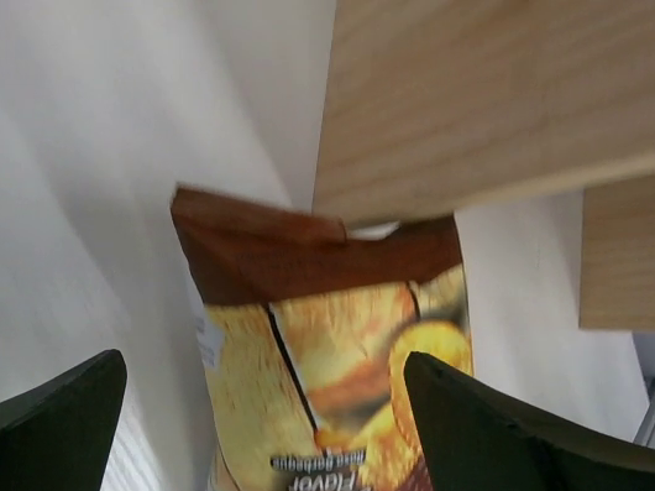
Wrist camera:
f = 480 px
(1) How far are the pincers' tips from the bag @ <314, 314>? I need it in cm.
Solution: Around 2.8 centimeters, I'd say.
